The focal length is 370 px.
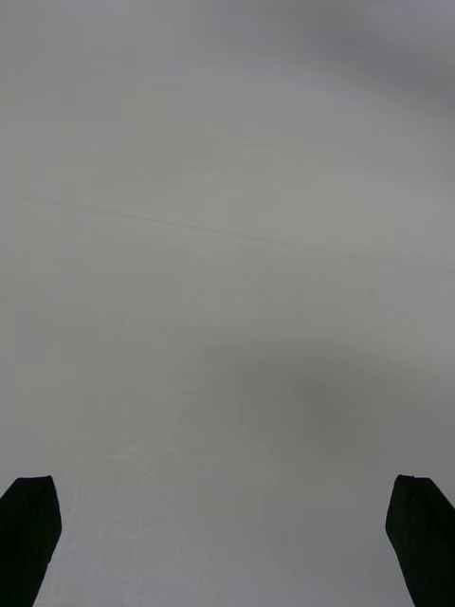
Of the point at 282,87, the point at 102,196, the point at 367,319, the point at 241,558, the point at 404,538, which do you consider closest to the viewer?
the point at 404,538

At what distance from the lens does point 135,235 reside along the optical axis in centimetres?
36.3

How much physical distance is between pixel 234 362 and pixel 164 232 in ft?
0.47

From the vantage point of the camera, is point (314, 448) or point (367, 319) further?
point (367, 319)

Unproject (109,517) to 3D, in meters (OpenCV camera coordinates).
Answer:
(-0.087, 0.160, 0.277)

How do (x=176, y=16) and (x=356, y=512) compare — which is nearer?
(x=356, y=512)

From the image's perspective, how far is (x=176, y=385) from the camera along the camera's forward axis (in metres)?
0.31

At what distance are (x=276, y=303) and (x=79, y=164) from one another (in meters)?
0.26

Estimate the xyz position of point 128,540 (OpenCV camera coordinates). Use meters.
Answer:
(-0.072, 0.175, 0.272)

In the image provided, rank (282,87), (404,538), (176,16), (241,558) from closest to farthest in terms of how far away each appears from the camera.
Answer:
1. (404,538)
2. (241,558)
3. (282,87)
4. (176,16)

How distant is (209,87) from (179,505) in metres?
0.44

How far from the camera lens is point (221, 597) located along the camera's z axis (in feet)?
0.86

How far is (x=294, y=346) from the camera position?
0.33 m

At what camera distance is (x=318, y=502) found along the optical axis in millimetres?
284

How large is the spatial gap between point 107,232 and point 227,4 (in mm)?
376

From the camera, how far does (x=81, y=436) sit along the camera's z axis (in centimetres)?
29.6

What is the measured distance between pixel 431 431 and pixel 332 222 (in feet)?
0.69

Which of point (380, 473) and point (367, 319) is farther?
point (367, 319)

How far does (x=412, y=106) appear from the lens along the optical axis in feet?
1.43

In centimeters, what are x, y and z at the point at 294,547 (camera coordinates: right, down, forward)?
(5.1, 18.1, 27.3)

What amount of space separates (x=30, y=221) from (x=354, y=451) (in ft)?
1.19

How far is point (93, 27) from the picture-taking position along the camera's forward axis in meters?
0.47

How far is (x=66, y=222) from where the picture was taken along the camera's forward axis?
1.200 ft
